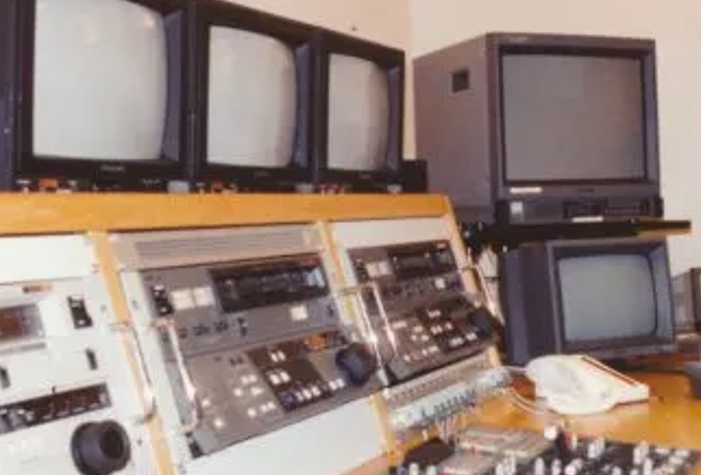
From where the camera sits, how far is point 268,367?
1.41 m

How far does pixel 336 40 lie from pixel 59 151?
26.9 inches

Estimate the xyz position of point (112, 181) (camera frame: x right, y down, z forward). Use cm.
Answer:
(-34, -8, 143)

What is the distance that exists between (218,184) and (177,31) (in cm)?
25

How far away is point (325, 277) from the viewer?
1615 millimetres

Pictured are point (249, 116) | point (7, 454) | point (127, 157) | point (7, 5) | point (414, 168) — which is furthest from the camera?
point (414, 168)

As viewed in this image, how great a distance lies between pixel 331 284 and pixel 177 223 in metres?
0.34

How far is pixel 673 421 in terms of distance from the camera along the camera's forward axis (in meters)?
1.83

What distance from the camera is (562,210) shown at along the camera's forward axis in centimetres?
236

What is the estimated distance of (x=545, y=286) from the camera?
7.42ft

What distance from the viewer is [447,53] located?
252cm

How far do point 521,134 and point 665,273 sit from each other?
51 centimetres

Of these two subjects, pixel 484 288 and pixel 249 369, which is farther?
pixel 484 288

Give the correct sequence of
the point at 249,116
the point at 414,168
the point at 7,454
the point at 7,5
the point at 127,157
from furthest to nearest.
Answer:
the point at 414,168 > the point at 249,116 > the point at 127,157 > the point at 7,5 > the point at 7,454

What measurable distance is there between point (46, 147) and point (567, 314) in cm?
133

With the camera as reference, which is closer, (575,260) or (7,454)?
(7,454)

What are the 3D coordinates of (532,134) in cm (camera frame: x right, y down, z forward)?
(46, -26, 241)

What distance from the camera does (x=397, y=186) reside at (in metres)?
2.10

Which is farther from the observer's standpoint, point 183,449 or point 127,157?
point 127,157

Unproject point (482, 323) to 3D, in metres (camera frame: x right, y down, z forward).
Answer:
(0.27, 0.18, 1.98)

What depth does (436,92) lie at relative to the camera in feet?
8.42

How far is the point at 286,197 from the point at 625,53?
1.31 m

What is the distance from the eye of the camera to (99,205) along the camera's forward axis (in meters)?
1.25
